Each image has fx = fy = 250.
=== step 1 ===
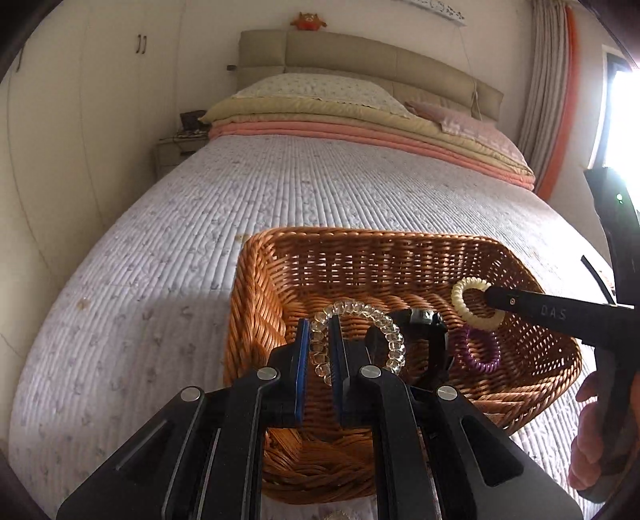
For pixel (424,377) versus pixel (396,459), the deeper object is pixel (424,377).
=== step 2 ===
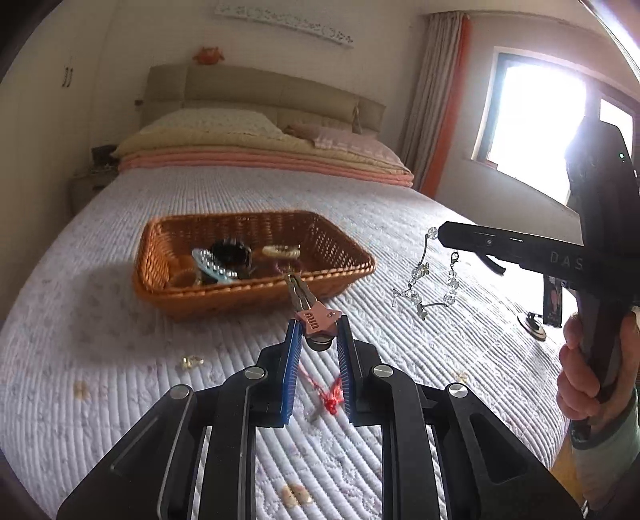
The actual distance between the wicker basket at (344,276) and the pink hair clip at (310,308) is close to 15.1 centimetres.
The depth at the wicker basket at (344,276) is 28.0 centimetres.
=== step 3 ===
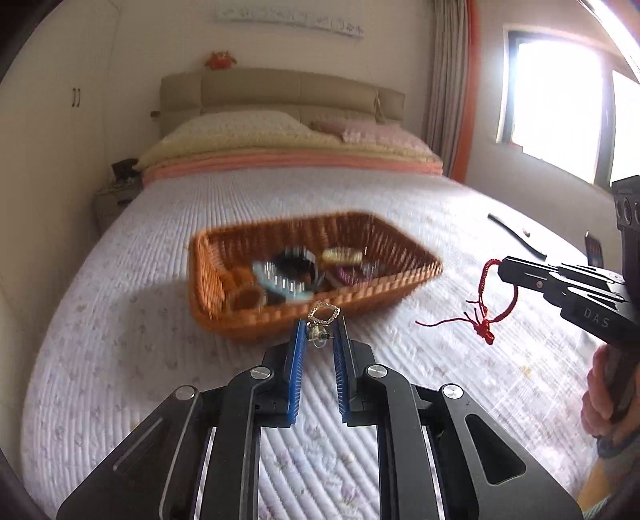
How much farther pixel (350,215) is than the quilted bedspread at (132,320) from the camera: 16.3 centimetres.
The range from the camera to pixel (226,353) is 22.0 centimetres.
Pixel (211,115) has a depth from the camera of 95.8 centimetres.
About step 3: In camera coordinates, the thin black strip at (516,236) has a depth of 61.0 centimetres.
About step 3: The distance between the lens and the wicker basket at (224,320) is 17.9 centimetres.
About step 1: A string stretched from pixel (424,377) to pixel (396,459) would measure 11.5 centimetres.
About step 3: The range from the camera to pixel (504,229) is 65.6 centimetres.
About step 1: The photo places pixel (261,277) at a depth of 16.9 centimetres.
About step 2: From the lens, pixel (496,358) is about 28.2 centimetres away.
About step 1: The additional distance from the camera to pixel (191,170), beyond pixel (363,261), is 25.9 centimetres.
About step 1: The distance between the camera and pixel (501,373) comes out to 16.4 centimetres.
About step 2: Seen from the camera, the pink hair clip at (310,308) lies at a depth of 13.2 centimetres.
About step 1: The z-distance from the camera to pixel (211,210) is 33.6 centimetres.
